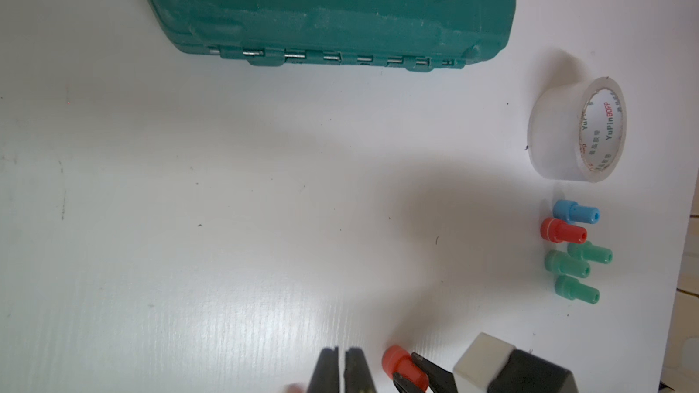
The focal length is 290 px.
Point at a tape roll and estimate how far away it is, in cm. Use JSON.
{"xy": [577, 119], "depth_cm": 27.9}
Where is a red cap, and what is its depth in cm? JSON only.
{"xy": [557, 232], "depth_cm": 33.0}
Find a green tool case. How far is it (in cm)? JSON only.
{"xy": [380, 1], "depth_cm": 17.1}
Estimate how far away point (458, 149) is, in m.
0.278
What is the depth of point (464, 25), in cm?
19.7
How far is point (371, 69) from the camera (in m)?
0.232
